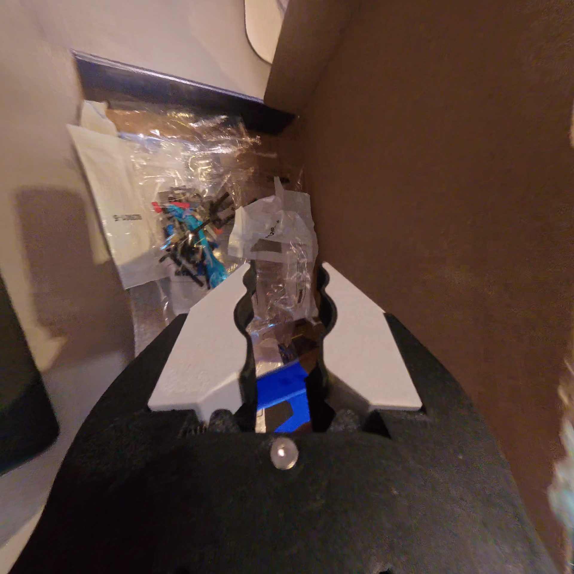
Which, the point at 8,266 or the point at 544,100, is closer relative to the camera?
the point at 544,100

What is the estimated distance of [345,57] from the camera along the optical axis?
197mm

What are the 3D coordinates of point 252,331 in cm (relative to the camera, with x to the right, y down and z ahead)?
(-4.0, 5.1, 27.9)

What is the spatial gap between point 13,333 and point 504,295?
0.347 m

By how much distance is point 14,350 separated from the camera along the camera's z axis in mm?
204

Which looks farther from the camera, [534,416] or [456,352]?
[456,352]

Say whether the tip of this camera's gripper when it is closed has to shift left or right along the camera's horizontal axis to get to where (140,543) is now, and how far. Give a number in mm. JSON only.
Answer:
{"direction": "left", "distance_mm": 24}

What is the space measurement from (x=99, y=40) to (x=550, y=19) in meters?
0.351

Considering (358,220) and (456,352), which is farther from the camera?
(358,220)

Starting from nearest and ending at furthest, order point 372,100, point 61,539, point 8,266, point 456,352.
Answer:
point 61,539 < point 456,352 < point 372,100 < point 8,266

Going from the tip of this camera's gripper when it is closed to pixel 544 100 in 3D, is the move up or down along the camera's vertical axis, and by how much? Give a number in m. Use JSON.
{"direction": "up", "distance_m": 0.049}

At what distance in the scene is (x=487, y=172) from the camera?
0.108m

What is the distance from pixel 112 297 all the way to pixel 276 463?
0.275m

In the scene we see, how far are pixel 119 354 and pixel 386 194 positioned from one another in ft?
0.995

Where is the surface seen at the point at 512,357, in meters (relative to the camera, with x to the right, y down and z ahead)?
(0.101, 0.032, 0.108)

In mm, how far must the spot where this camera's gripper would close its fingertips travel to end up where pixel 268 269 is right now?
143

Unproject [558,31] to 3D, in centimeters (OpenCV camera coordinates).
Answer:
(8.6, -8.1, 7.6)

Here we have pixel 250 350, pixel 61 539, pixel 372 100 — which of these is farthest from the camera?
pixel 372 100

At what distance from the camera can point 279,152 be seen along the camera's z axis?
299 millimetres

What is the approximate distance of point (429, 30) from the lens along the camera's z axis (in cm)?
12.5

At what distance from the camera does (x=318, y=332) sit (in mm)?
341

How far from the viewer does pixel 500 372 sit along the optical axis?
0.376 ft

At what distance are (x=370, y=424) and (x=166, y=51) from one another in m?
0.398

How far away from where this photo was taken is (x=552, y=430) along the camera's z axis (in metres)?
0.089

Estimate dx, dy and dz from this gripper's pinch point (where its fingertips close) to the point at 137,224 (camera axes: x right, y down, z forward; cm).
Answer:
(-13.4, -4.2, 6.3)

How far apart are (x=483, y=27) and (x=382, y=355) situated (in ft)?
0.461

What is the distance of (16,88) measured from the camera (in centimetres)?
20.9
